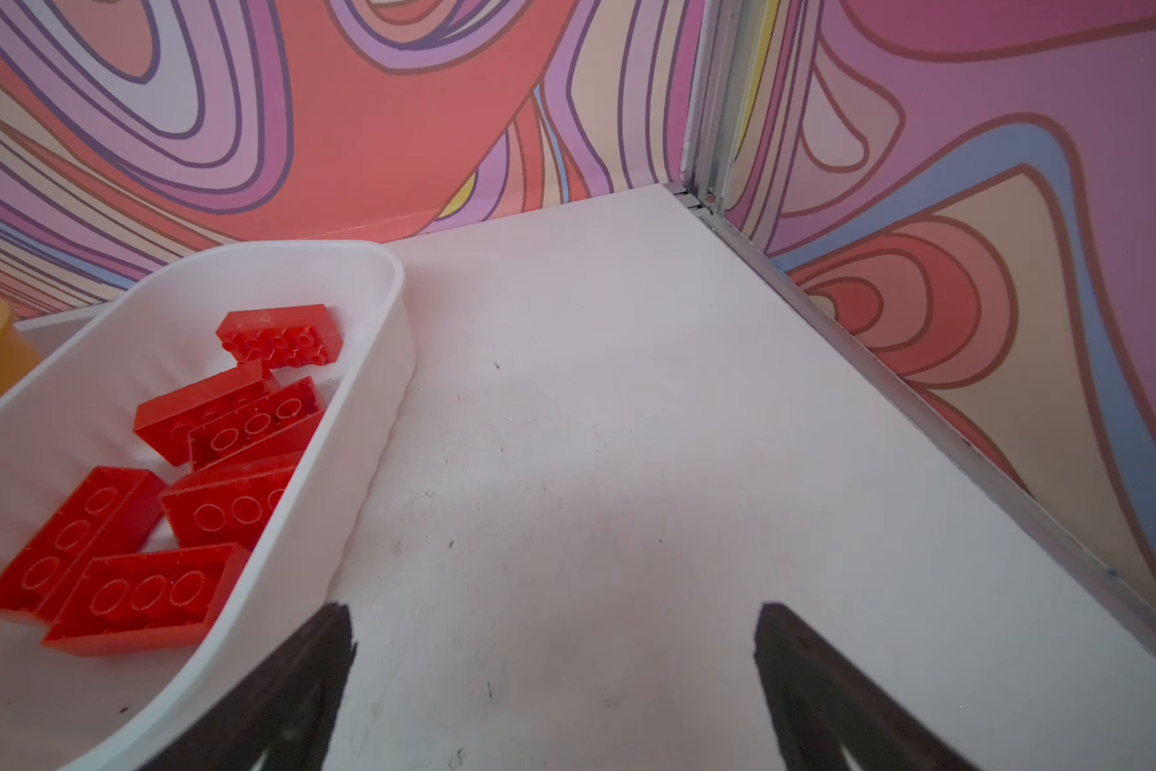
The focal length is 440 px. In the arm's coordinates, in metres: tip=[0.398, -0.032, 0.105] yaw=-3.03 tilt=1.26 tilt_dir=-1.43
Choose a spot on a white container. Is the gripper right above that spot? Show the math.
White container: pixel (40, 707)
Where the gripper would land: (563, 719)
Offset right in the image: about -0.211 m
Offset up in the image: about 0.005 m
Image right, in the arm's axes = (cos(yaw), sin(yaw)) = (cos(-3.03), sin(-3.03)) = (-0.994, -0.111)
Image up, in the arm's axes = (-sin(yaw), cos(yaw)) = (0.111, -0.994)
Move = offset right * image right + offset up * image up = -0.211 * (-0.994, -0.111) + 0.005 * (0.111, -0.994) = (0.210, 0.018) m
New position = tip + move = (0.398, -0.032) + (0.210, 0.018) = (0.608, -0.014) m
Length of the move = sqrt(0.210^2 + 0.018^2) = 0.211 m
Lined up (within 0.02 m)? 0.211 >= 0.02, so no
